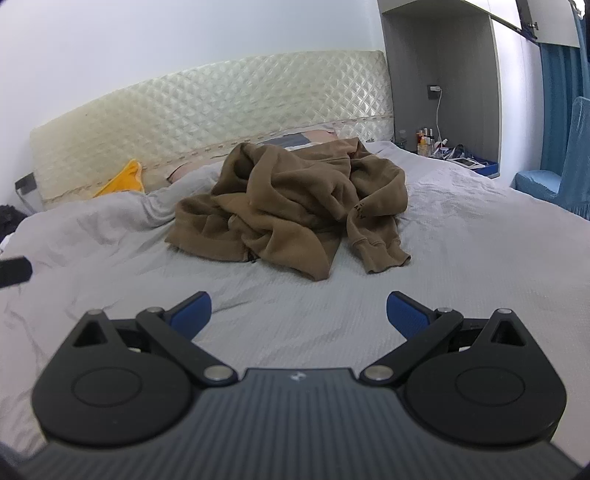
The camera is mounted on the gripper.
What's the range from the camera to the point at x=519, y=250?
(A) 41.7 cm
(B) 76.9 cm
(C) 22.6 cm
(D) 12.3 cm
A

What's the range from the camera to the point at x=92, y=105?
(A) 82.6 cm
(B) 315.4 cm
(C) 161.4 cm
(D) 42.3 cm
A

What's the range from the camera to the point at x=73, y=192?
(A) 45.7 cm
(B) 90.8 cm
B

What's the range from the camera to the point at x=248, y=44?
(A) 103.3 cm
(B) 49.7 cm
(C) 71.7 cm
A

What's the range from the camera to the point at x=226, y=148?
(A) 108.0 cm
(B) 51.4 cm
A

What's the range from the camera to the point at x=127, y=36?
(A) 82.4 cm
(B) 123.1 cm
A

